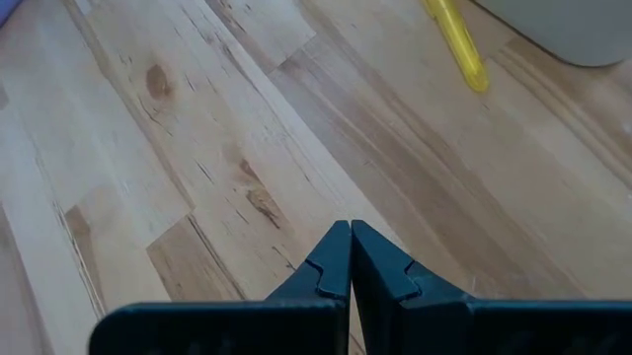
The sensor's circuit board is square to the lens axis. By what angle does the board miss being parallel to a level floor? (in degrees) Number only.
19
